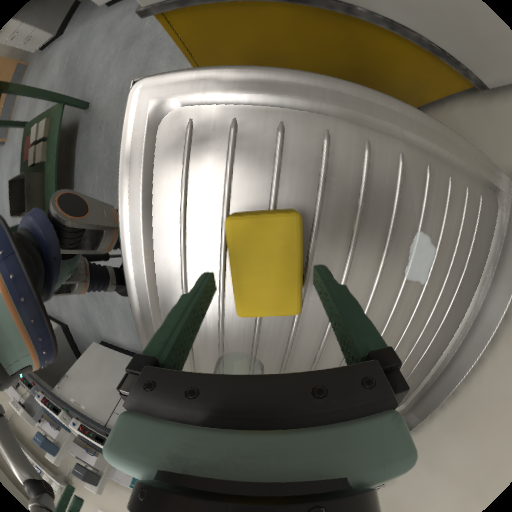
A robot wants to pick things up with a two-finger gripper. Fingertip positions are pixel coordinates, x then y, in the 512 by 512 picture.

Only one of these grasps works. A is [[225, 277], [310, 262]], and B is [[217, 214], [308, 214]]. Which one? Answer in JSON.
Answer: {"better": "A", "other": "off_balance"}

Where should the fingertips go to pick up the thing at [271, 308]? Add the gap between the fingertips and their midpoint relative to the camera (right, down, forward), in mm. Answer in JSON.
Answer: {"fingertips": [[223, 262], [309, 257]], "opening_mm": 86, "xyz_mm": [10, 4, 203]}

